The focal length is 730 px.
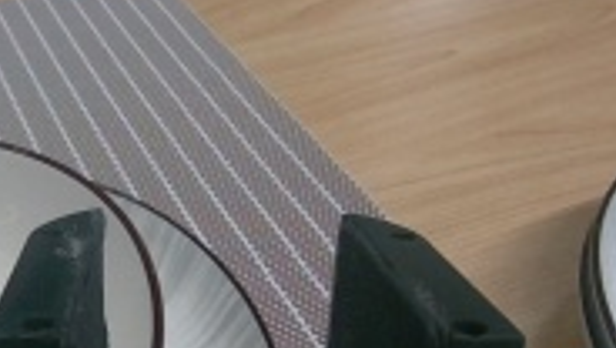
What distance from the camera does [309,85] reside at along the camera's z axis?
327mm

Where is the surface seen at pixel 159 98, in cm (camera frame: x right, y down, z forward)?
(-6.3, -3.2, 30.7)

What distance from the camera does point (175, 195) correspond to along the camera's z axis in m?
0.26

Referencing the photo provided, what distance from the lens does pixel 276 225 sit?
257mm

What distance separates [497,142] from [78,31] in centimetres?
19.2

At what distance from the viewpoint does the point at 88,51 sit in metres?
0.33

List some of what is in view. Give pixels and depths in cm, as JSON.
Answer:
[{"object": "placemat", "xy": [199, 102], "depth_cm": 30.9}]

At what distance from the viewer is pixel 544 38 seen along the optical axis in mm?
377

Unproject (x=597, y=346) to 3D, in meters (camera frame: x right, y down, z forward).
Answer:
(0.069, 0.043, 0.191)

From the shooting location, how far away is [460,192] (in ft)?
0.93

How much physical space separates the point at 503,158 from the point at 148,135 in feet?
0.45

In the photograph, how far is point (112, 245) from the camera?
14.7 centimetres

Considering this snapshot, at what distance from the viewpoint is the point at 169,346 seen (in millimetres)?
198

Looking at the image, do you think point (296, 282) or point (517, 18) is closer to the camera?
point (296, 282)

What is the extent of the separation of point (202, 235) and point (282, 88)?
3.83 inches

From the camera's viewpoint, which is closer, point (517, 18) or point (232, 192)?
point (232, 192)

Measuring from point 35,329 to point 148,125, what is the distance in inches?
8.94

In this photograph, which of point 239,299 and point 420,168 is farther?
point 420,168
